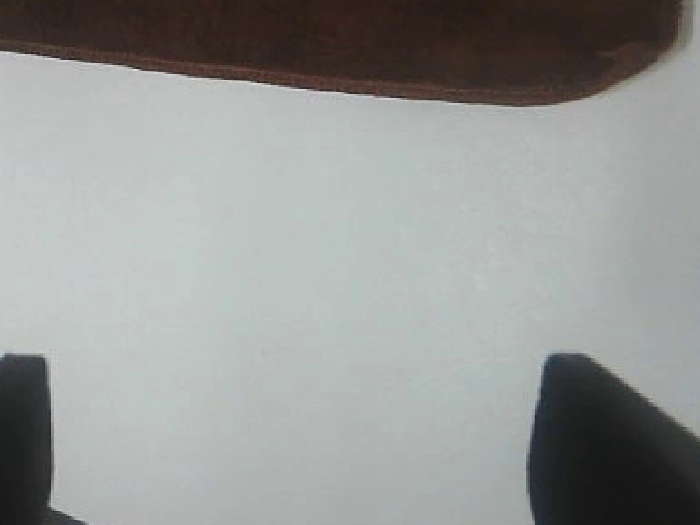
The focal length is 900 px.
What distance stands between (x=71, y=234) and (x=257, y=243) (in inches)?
3.26

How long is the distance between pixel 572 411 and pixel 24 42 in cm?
29.1

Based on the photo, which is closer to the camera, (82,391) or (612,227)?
(612,227)

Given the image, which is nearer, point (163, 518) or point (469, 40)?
point (469, 40)

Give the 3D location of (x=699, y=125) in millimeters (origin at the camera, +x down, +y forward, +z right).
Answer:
(-37, 248, 93)

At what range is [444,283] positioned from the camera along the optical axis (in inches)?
11.13

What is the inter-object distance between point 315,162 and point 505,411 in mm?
97

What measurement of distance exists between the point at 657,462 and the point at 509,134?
18.5 centimetres

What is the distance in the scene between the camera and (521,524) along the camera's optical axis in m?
0.282

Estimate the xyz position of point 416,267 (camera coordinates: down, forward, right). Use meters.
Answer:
(0.001, 0.285, 0.021)

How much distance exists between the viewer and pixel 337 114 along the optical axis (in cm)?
29.0

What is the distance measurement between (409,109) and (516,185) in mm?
40

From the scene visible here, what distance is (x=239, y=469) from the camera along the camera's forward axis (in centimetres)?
32.3

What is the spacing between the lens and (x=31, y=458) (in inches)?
4.36

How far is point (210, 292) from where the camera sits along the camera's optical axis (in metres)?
0.319

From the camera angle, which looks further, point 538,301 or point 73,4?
point 73,4

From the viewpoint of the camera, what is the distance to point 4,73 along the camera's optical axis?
34.7cm

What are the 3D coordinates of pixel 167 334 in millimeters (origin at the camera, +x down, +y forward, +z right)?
(26, 329, -66)

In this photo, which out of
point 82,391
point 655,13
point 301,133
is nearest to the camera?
point 655,13

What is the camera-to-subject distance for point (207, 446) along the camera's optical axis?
32.8 cm

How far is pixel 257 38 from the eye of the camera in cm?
29.5

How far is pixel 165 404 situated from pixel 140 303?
3.8cm

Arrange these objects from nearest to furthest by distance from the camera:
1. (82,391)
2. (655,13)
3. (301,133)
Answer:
1. (655,13)
2. (301,133)
3. (82,391)
